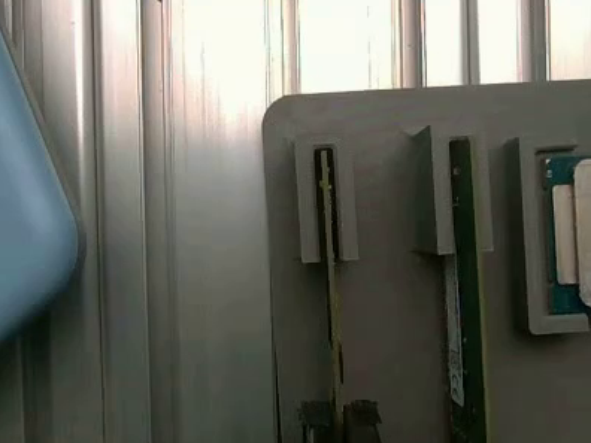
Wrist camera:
- What's the depth of point x=193, y=149 in this frame? (in mm)
= 184
- depth of point x=108, y=249
(in mm)
= 184
- Tell me the distance from the camera to point x=175, y=136. (in mm)
= 184
- How much farther into the scene does point x=121, y=224 lie than point x=329, y=236? (in mm)
= 30
- I want to know how far point x=45, y=51 is from the camera. (in mm)
= 184
- So how far away from us is point x=99, y=114 in this picture? (in mm)
= 184
